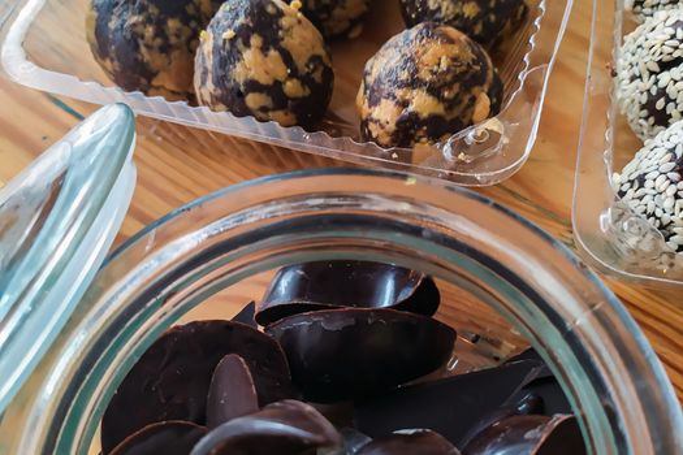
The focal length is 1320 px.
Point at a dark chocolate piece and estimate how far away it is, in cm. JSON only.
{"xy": [445, 402], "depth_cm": 24.6}
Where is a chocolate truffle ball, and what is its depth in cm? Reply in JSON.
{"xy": [426, 87], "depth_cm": 31.3}
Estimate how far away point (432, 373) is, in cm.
25.8
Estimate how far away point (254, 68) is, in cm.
32.1
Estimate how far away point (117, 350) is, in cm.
23.1
